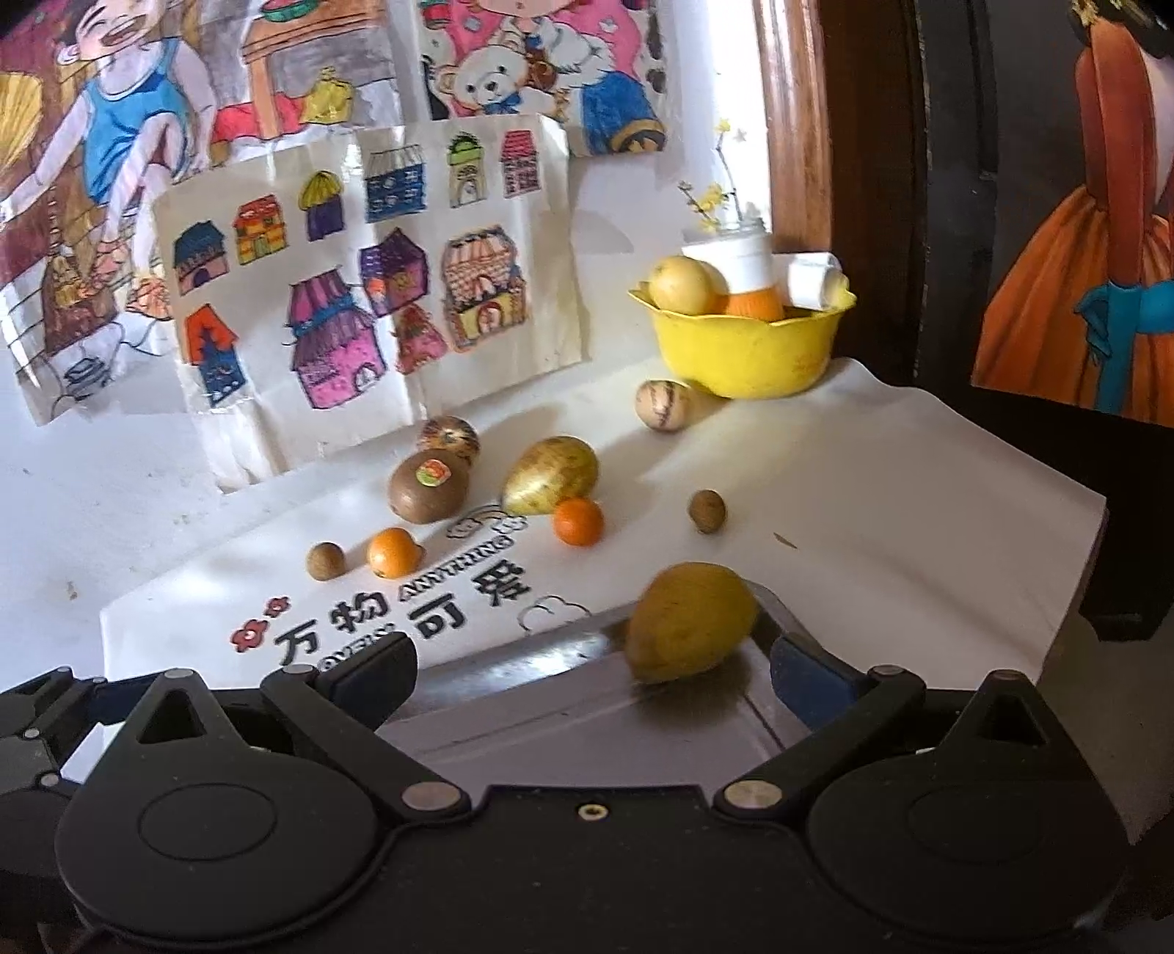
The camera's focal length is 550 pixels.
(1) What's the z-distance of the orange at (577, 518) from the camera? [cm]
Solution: 36 centimetres
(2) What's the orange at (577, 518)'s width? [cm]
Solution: 3 centimetres
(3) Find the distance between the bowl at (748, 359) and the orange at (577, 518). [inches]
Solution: 8 inches
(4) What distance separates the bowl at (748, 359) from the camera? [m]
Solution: 0.44 metres
